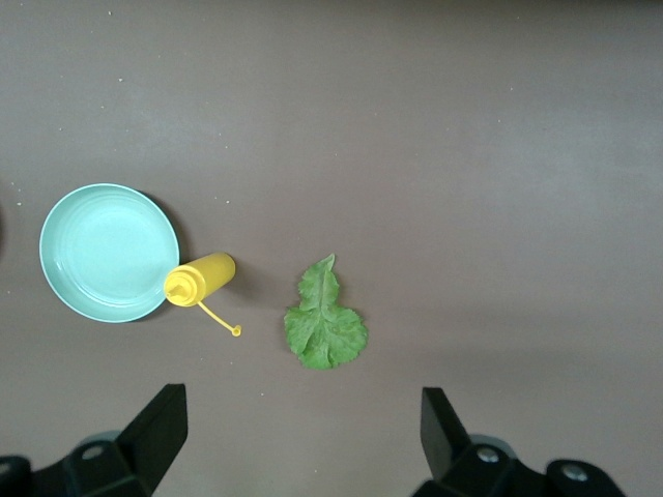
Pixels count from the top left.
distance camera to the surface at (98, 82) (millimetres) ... 556
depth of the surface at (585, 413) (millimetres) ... 611
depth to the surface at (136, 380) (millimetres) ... 613
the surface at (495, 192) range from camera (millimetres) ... 571
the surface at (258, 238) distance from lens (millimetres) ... 582
